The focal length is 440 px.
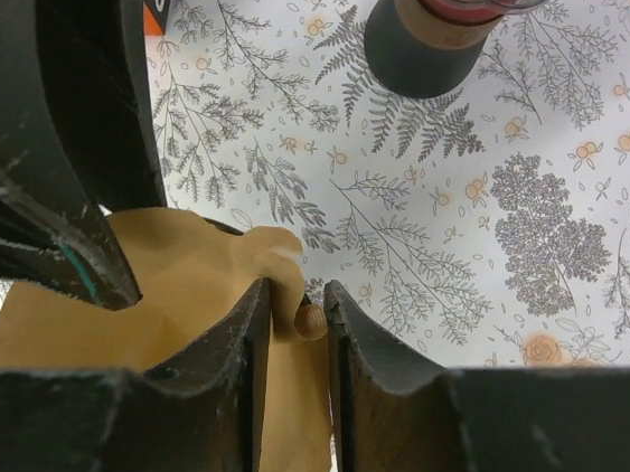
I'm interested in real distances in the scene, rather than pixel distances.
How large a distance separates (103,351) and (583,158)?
0.37 meters

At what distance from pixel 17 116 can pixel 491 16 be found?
0.25 m

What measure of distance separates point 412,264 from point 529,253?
9.6cm

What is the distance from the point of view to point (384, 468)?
0.06m

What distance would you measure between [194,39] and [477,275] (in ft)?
0.97

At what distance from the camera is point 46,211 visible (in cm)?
8.0

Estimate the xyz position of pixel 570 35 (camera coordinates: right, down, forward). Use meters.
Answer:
(0.207, -0.163, 0.359)

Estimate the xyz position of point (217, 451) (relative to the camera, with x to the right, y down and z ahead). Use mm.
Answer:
(-14, 30, 60)

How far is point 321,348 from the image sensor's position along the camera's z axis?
0.15 m

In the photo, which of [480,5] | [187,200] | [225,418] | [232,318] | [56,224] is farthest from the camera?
[187,200]

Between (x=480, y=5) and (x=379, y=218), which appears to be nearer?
(x=480, y=5)

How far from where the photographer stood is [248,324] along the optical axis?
0.336 feet

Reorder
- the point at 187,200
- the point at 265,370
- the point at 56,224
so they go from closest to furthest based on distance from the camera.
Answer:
1. the point at 56,224
2. the point at 265,370
3. the point at 187,200

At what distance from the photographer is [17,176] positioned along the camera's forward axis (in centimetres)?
6.8

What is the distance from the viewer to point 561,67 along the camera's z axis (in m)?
0.36

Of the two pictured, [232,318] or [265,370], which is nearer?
[232,318]

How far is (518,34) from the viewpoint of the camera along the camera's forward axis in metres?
0.36

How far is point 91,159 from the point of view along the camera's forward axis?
0.12 meters

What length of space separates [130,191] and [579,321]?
14.18 inches

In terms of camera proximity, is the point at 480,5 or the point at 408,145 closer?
the point at 480,5

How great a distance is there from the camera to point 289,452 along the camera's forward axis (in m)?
0.15

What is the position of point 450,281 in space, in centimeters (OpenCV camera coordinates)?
(10.8, 3.6, 35.4)

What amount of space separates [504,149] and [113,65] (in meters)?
0.33
